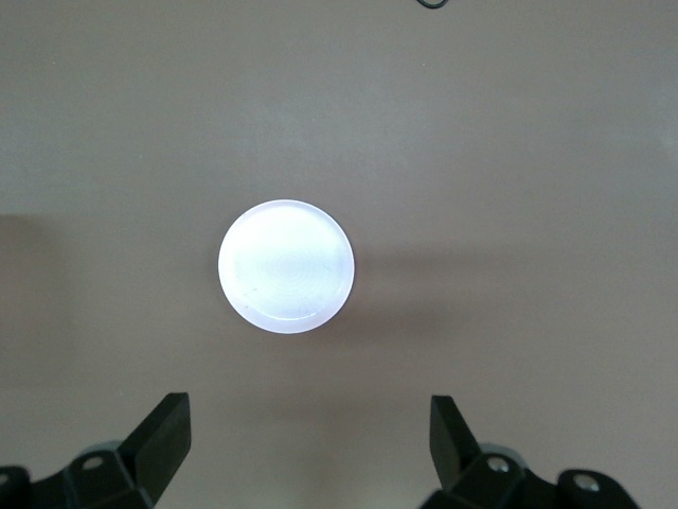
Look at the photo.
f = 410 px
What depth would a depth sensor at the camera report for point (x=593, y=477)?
It's roughly 0.097 m from the lens.
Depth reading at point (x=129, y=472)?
0.111 m, roughly.
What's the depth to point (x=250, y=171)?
Close to 0.552 m.
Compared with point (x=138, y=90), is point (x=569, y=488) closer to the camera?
yes
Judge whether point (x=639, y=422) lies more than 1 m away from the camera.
no
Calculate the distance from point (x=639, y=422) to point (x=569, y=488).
About 0.645 m.
